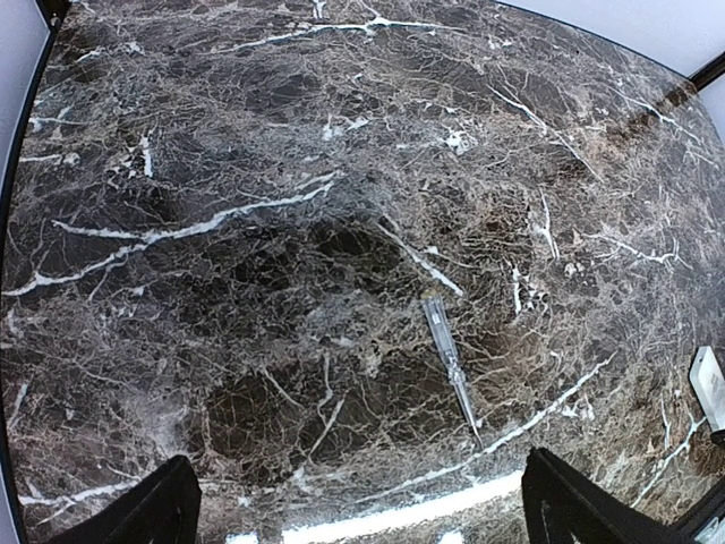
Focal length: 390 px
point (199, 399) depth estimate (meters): 0.238
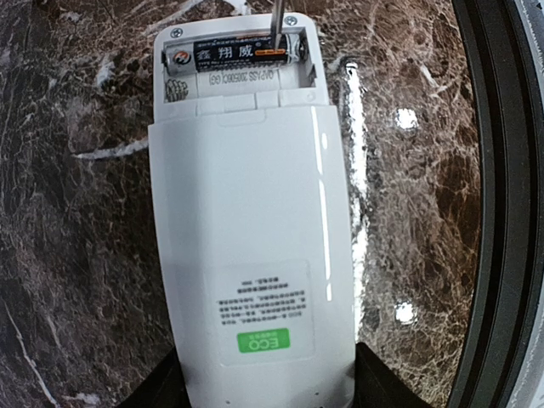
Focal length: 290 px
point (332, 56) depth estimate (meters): 0.106
